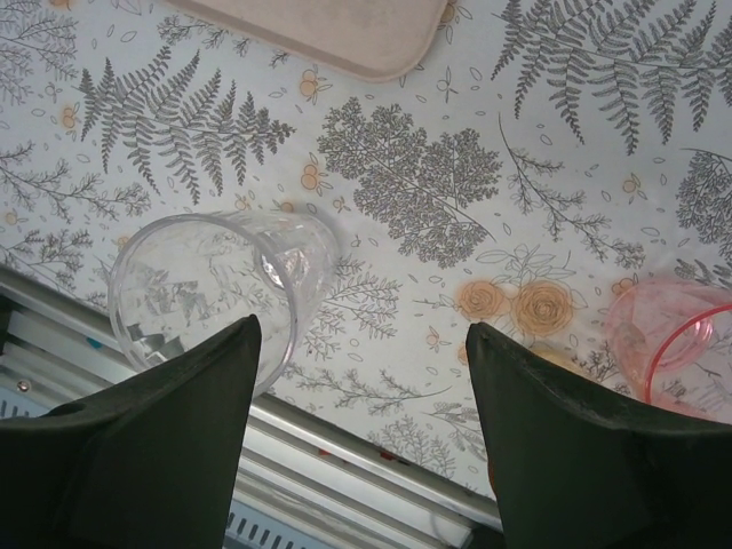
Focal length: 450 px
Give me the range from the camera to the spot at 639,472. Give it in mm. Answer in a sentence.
From the lens, the spot at 639,472 is about 56 mm away.
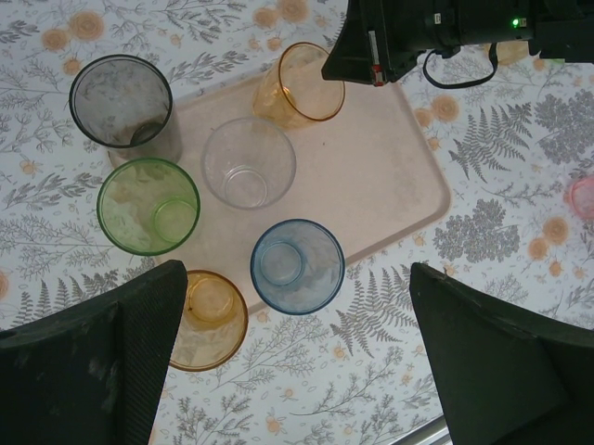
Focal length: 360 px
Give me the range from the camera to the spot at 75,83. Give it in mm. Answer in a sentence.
From the lens, the spot at 75,83 is about 301 mm away.
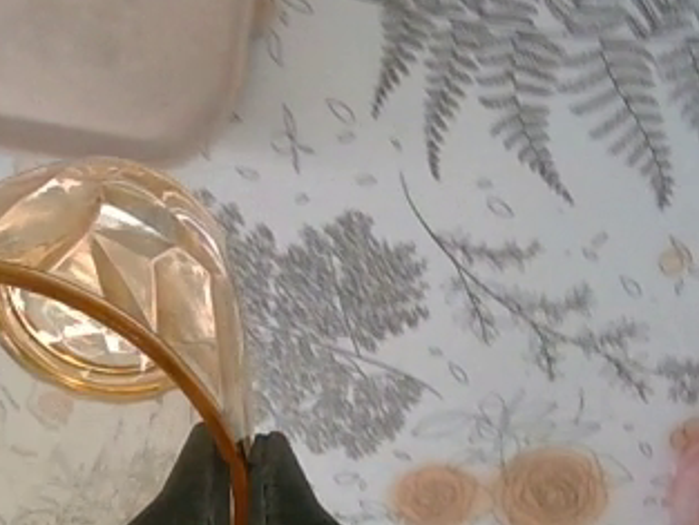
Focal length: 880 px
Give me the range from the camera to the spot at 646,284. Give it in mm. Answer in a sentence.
From the lens, the spot at 646,284 is about 299 mm away.
